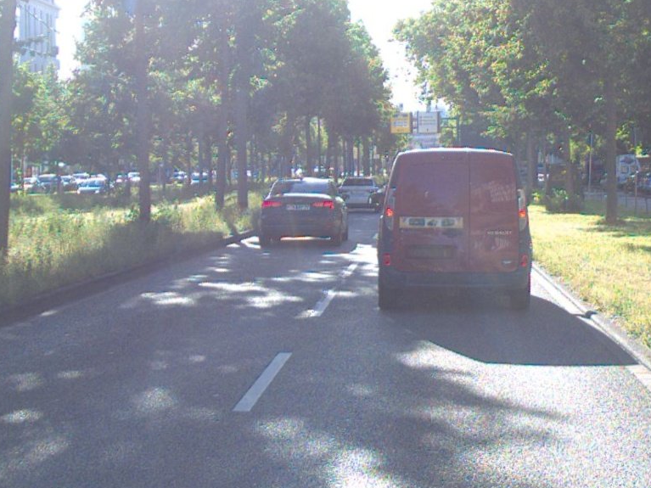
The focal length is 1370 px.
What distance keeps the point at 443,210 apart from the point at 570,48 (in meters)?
21.1

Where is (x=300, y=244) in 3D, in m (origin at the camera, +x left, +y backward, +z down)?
(0.52, -29.01, 0.00)

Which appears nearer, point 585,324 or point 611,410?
point 611,410

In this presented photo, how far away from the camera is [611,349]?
38.9ft

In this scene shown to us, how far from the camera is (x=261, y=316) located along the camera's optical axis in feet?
48.4

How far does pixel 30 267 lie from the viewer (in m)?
16.4

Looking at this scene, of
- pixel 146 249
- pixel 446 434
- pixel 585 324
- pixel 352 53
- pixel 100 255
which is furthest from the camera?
pixel 352 53

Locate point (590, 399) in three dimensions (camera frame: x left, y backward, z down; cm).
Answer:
(-181, -933, 102)

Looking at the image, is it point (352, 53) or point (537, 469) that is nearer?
point (537, 469)

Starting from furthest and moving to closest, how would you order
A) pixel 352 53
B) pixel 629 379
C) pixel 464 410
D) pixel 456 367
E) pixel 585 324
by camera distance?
1. pixel 352 53
2. pixel 585 324
3. pixel 456 367
4. pixel 629 379
5. pixel 464 410

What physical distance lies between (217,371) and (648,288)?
717 centimetres

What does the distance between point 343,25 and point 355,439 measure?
5032 cm

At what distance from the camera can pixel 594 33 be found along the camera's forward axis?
34.0 m

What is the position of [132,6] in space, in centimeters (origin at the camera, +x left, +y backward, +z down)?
(396, -2872, -469)

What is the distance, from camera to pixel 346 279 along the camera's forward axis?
64.7 feet

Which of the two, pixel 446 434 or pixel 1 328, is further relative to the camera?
pixel 1 328

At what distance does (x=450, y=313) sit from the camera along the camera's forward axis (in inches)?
590

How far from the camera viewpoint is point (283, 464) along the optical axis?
24.2 feet

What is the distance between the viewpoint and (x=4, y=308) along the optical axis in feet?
47.5

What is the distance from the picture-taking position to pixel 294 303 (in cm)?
1626

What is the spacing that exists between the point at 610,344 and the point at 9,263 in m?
7.36

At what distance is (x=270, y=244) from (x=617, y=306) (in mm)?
14934

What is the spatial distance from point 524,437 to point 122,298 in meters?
9.68
